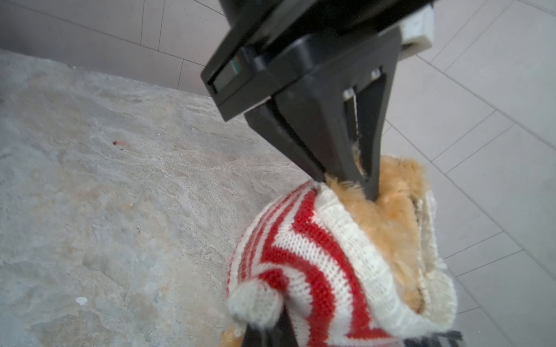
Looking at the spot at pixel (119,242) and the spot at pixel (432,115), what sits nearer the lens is the spot at pixel (119,242).
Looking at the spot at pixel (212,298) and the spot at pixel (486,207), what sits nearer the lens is the spot at pixel (212,298).
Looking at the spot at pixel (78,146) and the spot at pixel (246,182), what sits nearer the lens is the spot at pixel (78,146).
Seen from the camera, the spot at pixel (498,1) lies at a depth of 44.1 cm.
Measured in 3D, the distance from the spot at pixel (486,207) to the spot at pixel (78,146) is 73.1 cm.
